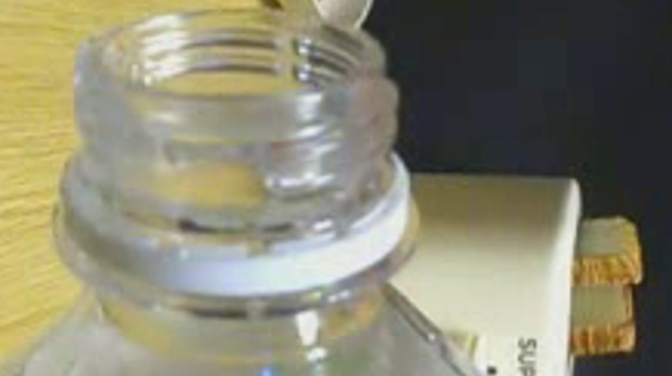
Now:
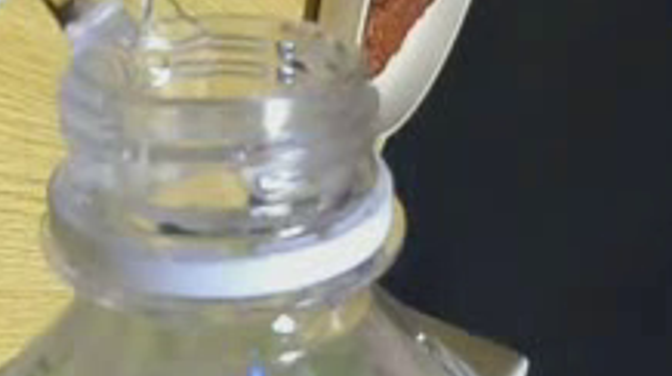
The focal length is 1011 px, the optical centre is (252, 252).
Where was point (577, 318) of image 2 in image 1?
[602, 128]
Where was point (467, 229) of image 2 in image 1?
[464, 82]
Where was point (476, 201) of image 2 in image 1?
[461, 54]
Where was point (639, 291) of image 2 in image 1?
[655, 83]
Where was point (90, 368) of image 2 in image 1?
moved
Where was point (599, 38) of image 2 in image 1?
out of view
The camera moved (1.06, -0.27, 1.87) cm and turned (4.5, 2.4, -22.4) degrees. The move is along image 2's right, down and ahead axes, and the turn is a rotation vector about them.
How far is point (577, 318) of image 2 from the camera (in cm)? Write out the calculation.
Same point in image 1: (602, 128)
Lens distortion: too large to triangulate
Depth by eye ≈ 67.8 cm
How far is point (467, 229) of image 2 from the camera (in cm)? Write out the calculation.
Same point in image 1: (464, 82)
Lens distortion: too large to triangulate
Depth by eye ≈ 71.6 cm
